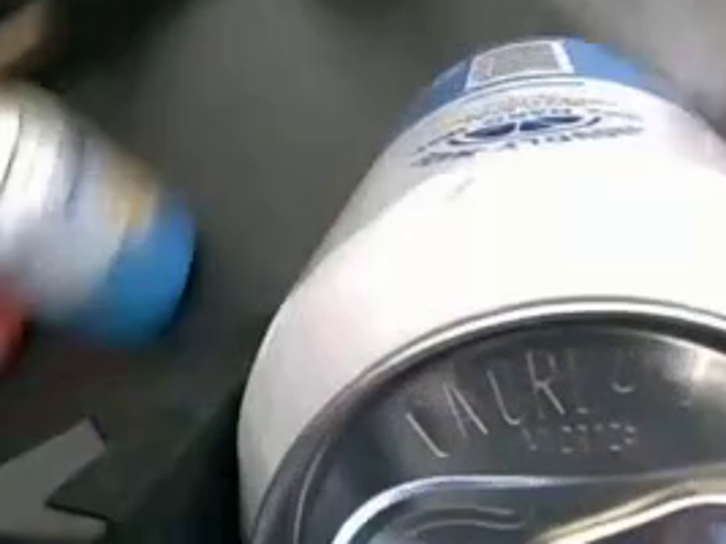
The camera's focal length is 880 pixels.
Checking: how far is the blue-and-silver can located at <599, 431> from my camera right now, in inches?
It's roughly 3in from the lens.
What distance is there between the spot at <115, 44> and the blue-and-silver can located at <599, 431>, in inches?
~19in
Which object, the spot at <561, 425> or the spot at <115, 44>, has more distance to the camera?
The spot at <115, 44>, I'd say.
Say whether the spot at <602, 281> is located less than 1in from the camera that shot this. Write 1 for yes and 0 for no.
0
